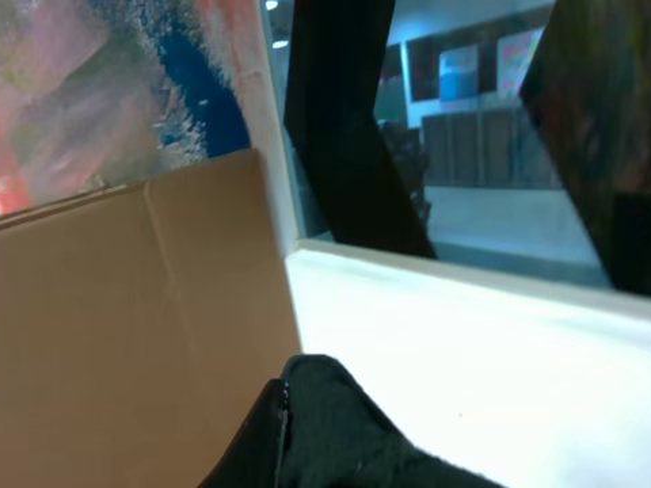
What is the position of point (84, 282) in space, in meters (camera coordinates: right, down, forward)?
(-0.331, 0.053, 0.579)

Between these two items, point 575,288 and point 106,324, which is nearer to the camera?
point 575,288

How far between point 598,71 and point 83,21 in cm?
60.1

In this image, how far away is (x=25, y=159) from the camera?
0.519 meters

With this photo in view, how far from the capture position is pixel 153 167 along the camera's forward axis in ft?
2.092

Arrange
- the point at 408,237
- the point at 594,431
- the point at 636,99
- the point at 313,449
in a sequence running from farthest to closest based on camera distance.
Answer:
the point at 408,237
the point at 594,431
the point at 636,99
the point at 313,449

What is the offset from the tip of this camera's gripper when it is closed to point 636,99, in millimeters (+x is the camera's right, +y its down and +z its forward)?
(295, -168, 333)

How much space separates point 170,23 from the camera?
0.627 meters

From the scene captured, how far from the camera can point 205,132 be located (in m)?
0.688

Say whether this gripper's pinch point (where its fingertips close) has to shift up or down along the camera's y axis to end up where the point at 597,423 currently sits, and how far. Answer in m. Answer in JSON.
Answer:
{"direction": "down", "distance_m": 0.163}

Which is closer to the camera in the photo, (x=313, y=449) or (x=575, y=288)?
(x=313, y=449)

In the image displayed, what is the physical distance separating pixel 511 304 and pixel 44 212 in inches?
23.32

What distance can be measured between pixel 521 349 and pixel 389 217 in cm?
25.4

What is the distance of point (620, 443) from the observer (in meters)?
0.491

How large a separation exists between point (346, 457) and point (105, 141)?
62.9 cm

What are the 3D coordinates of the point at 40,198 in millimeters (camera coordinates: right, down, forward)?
(-367, -58, 536)

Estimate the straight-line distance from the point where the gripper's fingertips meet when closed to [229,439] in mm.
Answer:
782

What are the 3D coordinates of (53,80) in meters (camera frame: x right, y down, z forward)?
(-0.347, -0.208, 0.533)

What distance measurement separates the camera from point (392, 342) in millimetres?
695

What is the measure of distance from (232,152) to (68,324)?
0.362 metres

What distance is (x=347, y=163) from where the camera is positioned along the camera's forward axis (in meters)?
0.706

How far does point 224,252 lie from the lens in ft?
2.411

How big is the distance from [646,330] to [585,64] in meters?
0.267

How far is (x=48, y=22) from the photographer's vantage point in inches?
20.51

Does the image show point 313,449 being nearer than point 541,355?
Yes

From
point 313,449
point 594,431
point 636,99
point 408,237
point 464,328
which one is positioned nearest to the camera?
point 313,449

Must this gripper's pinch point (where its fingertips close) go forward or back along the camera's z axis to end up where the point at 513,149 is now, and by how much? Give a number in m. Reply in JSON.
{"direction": "forward", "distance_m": 0.426}
